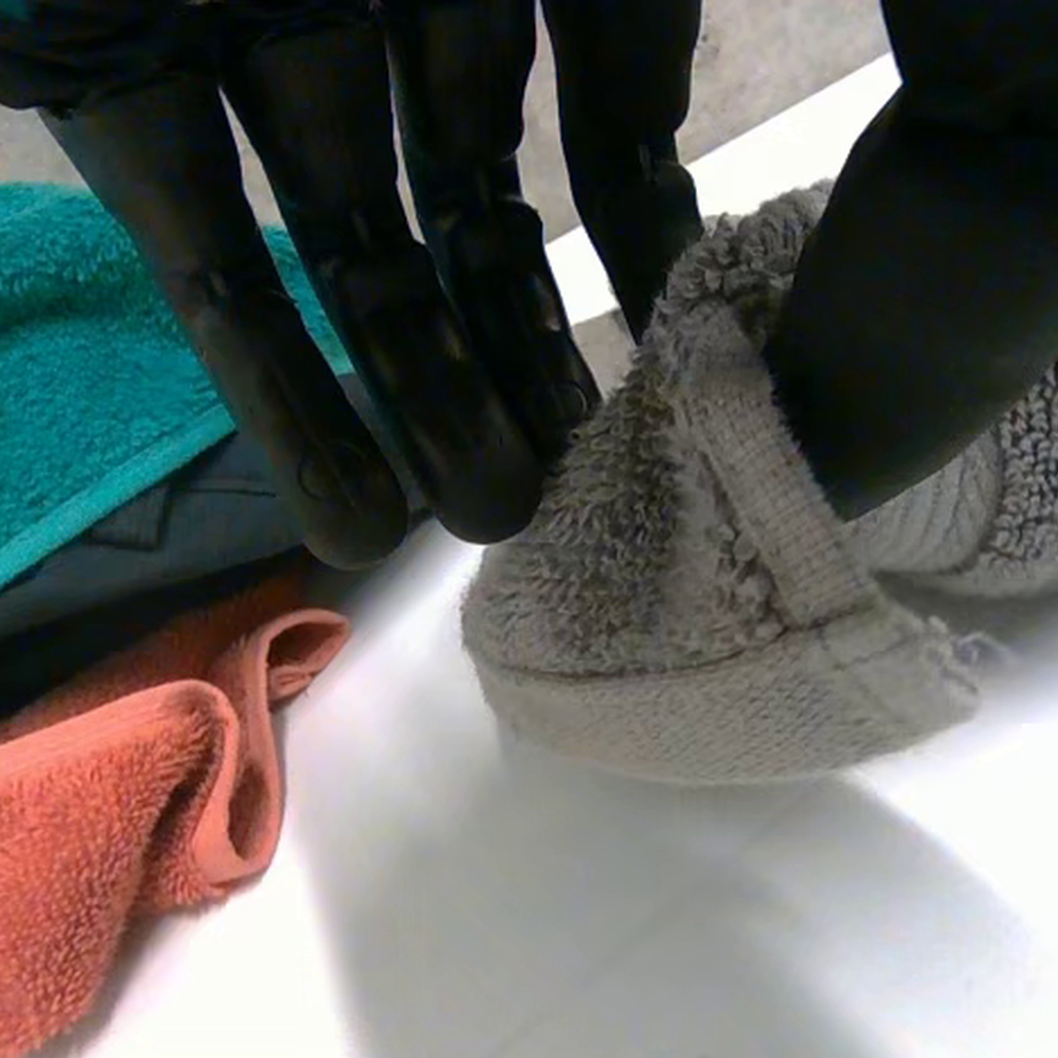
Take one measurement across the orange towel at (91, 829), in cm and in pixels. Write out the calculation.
True size ≈ 5.6 cm
Edges: (18, 715), (147, 917)
Size in the image = √((147 − 18)² + (917 − 715)²) = 240 px
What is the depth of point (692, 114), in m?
0.700
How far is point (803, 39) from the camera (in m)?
0.725
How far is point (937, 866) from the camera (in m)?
0.133
